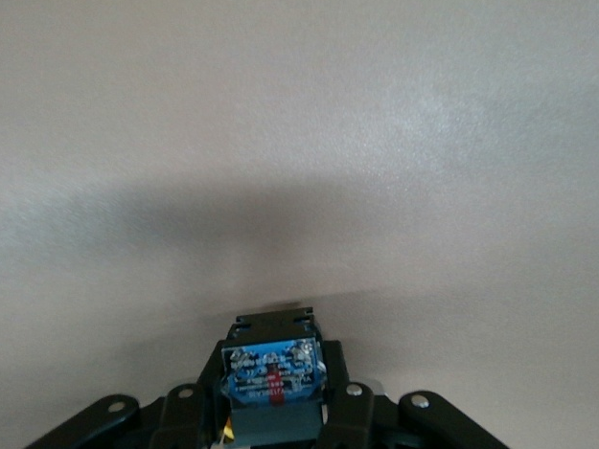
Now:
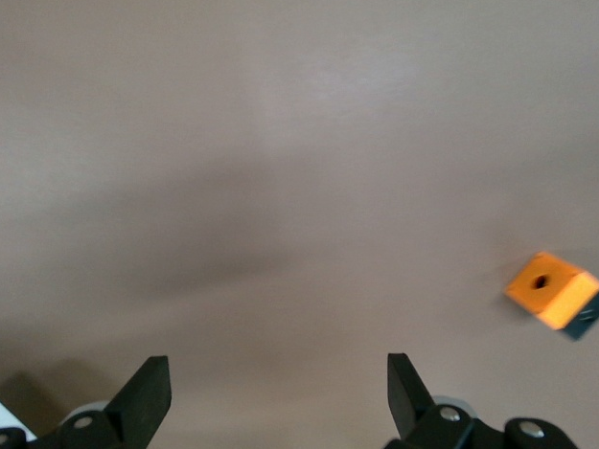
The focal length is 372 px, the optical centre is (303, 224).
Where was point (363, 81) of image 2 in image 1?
[542, 133]
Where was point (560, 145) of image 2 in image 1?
out of view
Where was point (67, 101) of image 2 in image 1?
out of view
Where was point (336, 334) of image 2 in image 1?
out of view
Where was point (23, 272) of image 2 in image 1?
out of view
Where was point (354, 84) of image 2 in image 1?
[515, 140]
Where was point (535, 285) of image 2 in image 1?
out of view
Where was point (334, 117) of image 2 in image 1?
[452, 225]
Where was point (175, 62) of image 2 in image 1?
[30, 67]
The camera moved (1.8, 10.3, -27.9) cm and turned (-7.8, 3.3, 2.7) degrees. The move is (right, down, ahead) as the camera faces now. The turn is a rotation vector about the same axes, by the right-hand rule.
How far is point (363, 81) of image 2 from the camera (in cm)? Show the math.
Match in image 1: (542, 133)
Lens distortion: small
With the camera's turn undone = (542, 133) rotated by (7.8, -3.3, -2.7) degrees = (517, 70)
Shift in x = 517 − 363 = 154 px
Pixels from centre = 517 − 303 = 214 px
Depth = (focal length × move right − pixels from centre × move ahead) / shift = (372 × 1.8 − 214 × (-27.9)) / 154 = (669.6 − (-5970.6)) / 154 = 6640.2 / 154 = 43.1 cm
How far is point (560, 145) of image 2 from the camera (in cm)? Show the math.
Match in image 1: out of view, so can't triangulate
Depth by eye ≈ 46.0 cm
